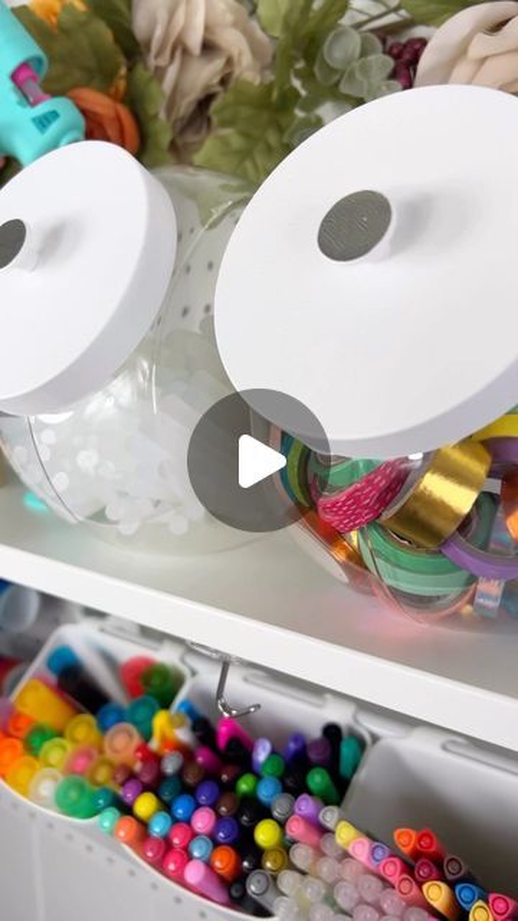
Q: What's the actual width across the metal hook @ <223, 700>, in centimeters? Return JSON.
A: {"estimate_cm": 1.9}
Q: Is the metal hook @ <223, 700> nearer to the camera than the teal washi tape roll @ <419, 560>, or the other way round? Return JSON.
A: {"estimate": "teal washi tape roll"}
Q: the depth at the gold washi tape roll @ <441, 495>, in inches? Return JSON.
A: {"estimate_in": 15.5}
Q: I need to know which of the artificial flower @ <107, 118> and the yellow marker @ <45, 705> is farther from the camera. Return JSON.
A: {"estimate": "yellow marker"}
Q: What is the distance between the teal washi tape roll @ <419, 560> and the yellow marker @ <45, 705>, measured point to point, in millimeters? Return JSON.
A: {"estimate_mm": 339}
